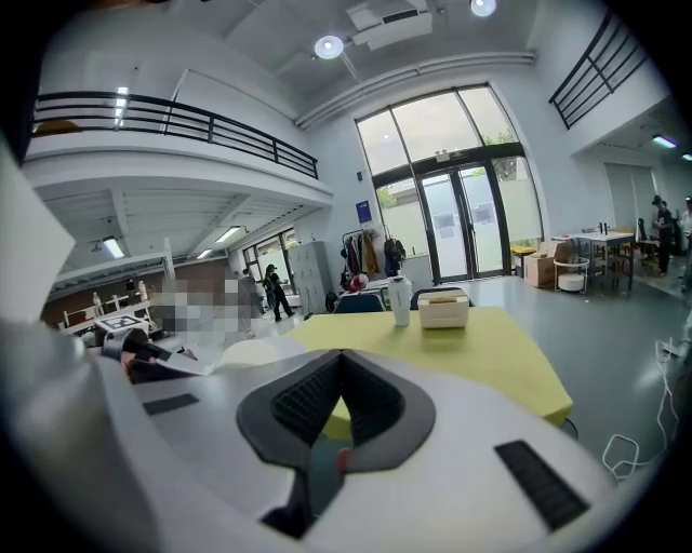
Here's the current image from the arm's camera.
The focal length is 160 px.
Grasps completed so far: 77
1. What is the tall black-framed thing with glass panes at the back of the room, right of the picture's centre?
It is a set of glass double doors with windows around and above them.
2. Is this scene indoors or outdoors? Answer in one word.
Indoors
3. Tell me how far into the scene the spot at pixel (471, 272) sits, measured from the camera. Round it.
About 3.0 m
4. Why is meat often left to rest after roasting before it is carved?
Resting helps the meat keep its juices when it is cut.
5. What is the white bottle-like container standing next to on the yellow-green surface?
It is standing next to a pale, cream-coloured box.
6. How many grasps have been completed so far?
77 grasps have been completed so far.
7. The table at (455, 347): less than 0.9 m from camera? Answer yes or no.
Yes
